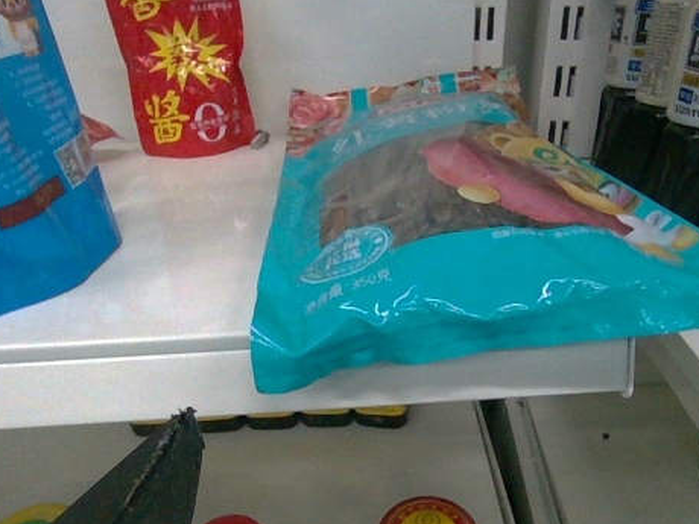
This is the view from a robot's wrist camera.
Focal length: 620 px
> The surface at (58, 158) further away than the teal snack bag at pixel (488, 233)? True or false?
True.
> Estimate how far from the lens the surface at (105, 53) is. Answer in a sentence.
The surface at (105, 53) appears at a camera distance of 532 mm.
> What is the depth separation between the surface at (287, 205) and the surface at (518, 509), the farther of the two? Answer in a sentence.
From the viewpoint, the surface at (518, 509) is farther than the surface at (287, 205) by approximately 208 mm.
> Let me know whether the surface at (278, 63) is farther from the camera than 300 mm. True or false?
True.
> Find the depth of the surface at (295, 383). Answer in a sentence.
From the lens, the surface at (295, 383) is about 233 mm away.
